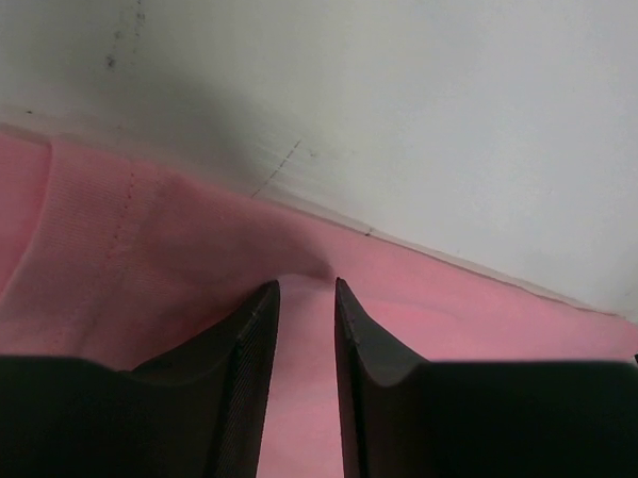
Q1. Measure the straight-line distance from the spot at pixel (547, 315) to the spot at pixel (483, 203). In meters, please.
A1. 0.167 m

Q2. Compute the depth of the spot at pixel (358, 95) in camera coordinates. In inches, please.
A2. Around 5.1 in.

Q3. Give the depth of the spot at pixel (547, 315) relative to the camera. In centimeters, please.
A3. Estimated at 31.3 cm.

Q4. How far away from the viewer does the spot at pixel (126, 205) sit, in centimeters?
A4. Looks like 10.7 cm.

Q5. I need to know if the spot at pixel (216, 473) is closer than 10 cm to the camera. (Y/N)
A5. Y.

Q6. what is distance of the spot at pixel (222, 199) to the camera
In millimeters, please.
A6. It's roughly 122 mm from the lens.

